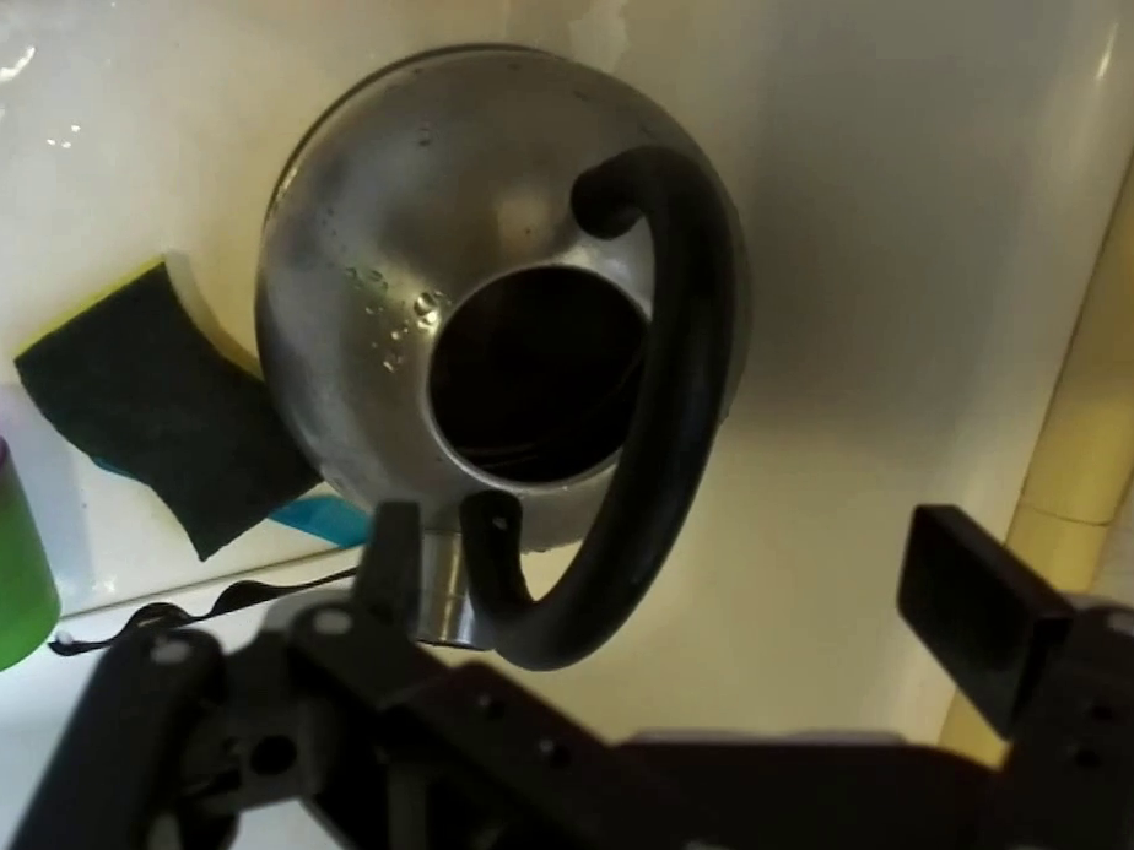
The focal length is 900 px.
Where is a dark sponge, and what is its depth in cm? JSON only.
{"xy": [158, 399], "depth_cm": 36.8}
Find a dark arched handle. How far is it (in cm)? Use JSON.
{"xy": [700, 308], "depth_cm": 18.2}
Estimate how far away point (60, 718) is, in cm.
42.5
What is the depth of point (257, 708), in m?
0.111
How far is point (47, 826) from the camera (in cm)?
8.1
